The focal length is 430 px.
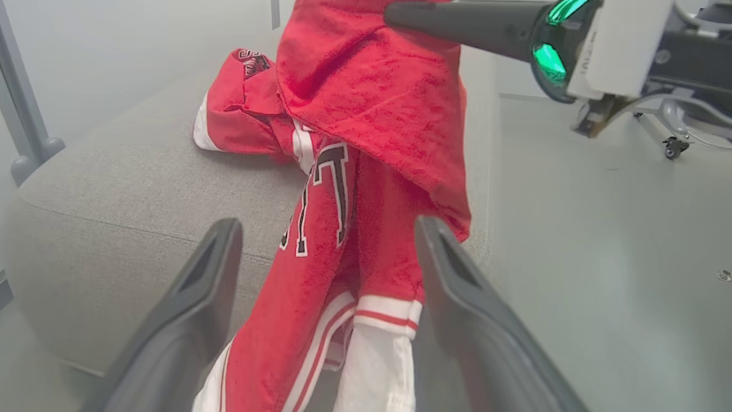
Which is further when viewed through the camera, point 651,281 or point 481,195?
point 651,281

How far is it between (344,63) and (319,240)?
0.10 metres

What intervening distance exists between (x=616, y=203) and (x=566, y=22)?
108.5 cm

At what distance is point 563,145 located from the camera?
137.4 centimetres

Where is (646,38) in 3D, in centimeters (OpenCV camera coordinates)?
(9.5, -5.7, 14.8)

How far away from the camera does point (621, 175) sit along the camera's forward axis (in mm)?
1232

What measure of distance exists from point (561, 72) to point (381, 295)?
0.14 metres

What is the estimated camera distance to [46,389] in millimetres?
609

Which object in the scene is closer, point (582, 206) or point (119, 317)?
point (119, 317)

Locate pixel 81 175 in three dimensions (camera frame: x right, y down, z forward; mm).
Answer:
(-310, -34, 447)

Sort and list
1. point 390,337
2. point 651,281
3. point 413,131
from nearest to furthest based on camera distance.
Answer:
point 413,131 → point 390,337 → point 651,281

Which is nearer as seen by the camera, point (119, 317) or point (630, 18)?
point (630, 18)

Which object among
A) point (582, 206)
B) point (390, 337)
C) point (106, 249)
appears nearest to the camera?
point (390, 337)

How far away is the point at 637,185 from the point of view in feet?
3.92

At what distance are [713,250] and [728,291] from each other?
5.48 inches

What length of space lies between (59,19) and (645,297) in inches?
47.38

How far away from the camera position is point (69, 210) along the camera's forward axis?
0.42m

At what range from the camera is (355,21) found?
0.23m

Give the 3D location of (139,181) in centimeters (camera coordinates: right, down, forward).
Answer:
(-23.7, -2.6, 43.5)

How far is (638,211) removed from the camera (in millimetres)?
1087

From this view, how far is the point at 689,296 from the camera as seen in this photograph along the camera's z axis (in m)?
0.84

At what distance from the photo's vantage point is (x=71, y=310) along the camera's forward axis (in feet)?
1.47

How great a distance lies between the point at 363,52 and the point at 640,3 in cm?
12.4
